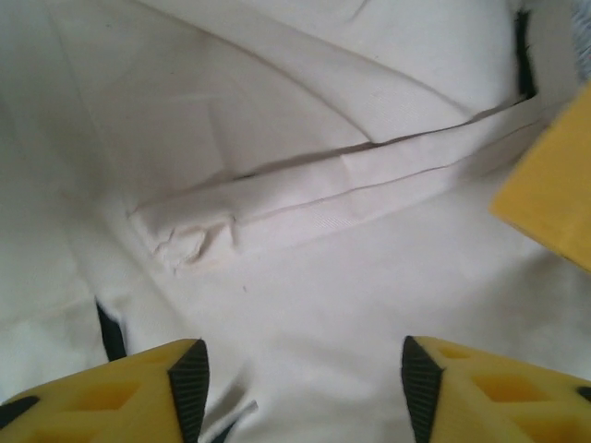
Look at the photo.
Say whether the point at column 69, row 377 is located less than 4.9 centimetres from the camera that shot this. Yes or no? No.
Which one is deeper in the image, the point at column 156, row 404 or the yellow book @ column 553, row 189? The yellow book @ column 553, row 189.
Is the point at column 51, row 396 in front of the point at column 279, row 151, as seen from the camera? Yes or no? Yes.
What's the range from the camera to the point at column 45, row 74, in cm? A rough figure will do. Write numbers in words. Fourteen centimetres.
Could you tell me how far apart the yellow book @ column 553, row 189 and the point at column 69, row 377 really are, in cm? A rough figure will do. Write numbers in words. Nineteen centimetres.
